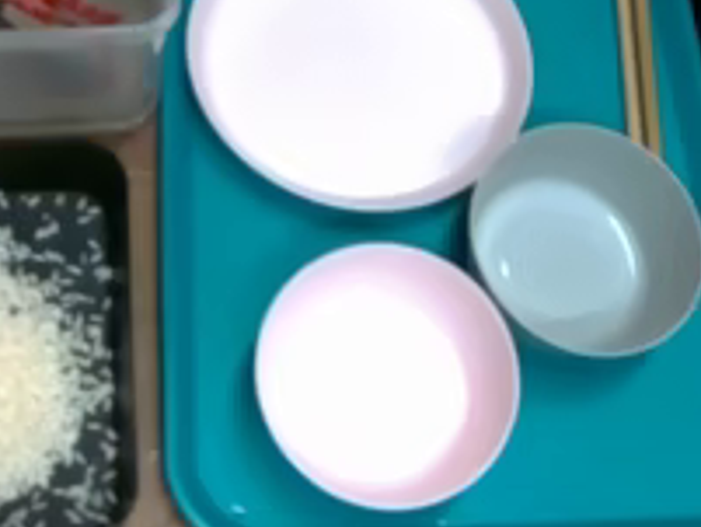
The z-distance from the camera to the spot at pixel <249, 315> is 22.0 in.
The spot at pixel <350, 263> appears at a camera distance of 21.0 in.
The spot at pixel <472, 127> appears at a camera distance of 23.9 in.
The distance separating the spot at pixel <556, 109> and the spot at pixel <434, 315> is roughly 6.1 in.
